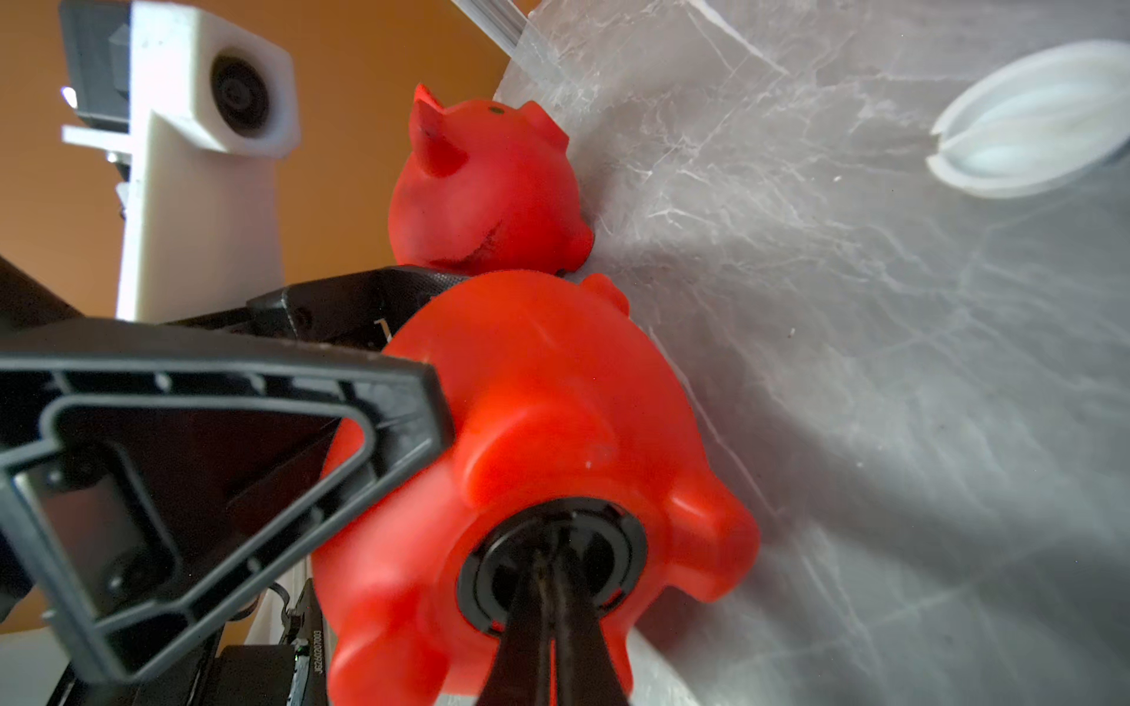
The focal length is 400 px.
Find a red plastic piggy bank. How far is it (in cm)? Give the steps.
Location: (484, 212)
Edge pixels: (401, 173), (578, 200)
Apparent size = sqrt((578 - 401)^2 + (200 - 173)^2) = 179 px
Actual size: about 9.3 cm
Distance = focal length * actual size / apparent size = 400 * 9.3 / 179 = 20.8 cm
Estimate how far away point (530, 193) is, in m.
0.198
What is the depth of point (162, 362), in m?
0.067
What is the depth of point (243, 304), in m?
0.134
